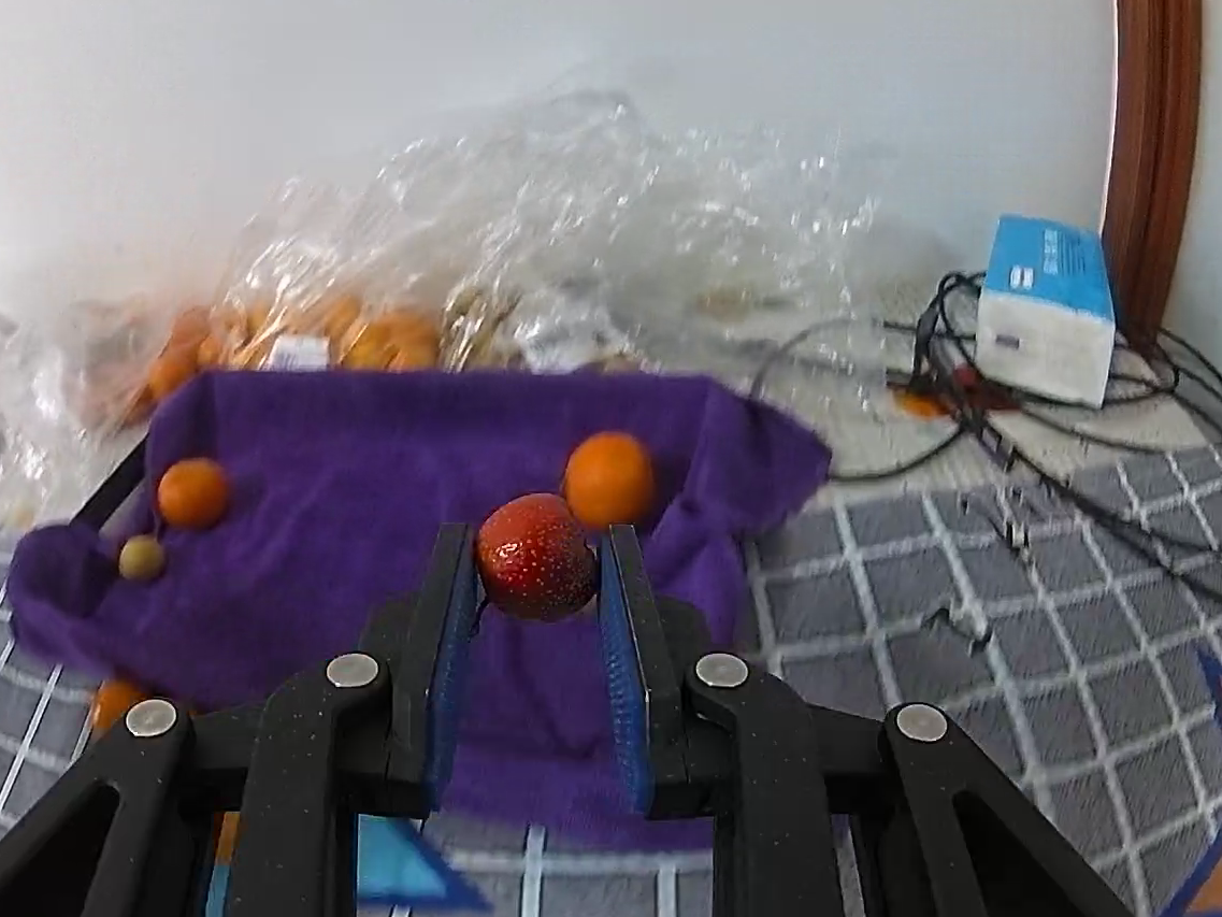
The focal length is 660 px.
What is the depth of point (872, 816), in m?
0.059
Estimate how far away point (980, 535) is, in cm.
23.6
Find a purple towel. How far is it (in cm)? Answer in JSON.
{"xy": [363, 462], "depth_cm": 35.2}
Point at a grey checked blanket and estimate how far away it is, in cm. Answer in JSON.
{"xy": [1008, 634], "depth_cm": 19.1}
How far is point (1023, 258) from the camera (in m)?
0.320
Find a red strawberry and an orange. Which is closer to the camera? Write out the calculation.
Red strawberry: pixel (535, 556), depth: about 10.7 cm
Orange: pixel (607, 478), depth: about 26.8 cm
Comparison: 10.7 < 26.8
Answer: red strawberry
